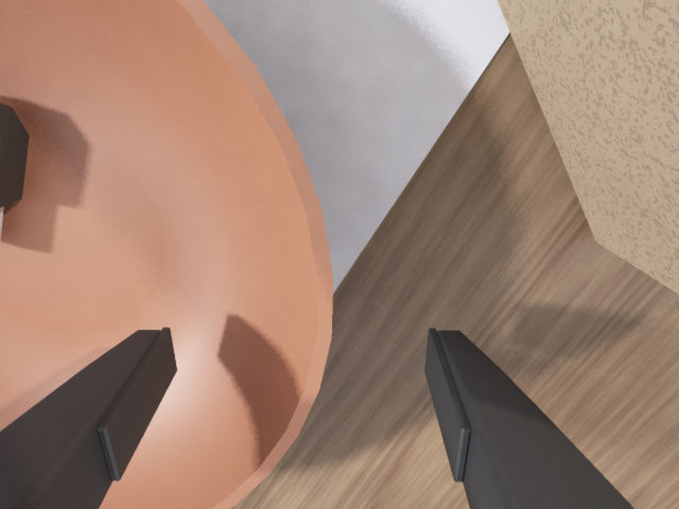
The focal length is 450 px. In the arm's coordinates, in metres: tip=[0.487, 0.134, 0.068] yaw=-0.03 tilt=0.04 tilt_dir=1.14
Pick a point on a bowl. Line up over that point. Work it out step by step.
Bowl: at (161, 238)
Spot straight below the gripper: (305, 304)
Gap right in the picture ≈ -0.039 m
Gap up in the picture ≈ 0.022 m
Picture right, in the arm's axes = (cos(yaw), sin(yaw)) = (cos(-0.03), sin(-0.03)) = (1.000, -0.030)
Picture up, in the arm's axes = (-sin(yaw), cos(yaw)) = (0.030, 1.000)
Move = gap right × picture right + gap up × picture up = -0.039 × (1.000, -0.030) + 0.022 × (0.030, 1.000) = (-0.038, 0.023) m
New position = tip + move = (0.487, 0.134) + (-0.038, 0.023) = (0.449, 0.157) m
Distance to move = √((-0.038)² + 0.023²) = 0.044 m
Lined up to begin with (within 0.02 m)? 0.044 ≥ 0.02, so no
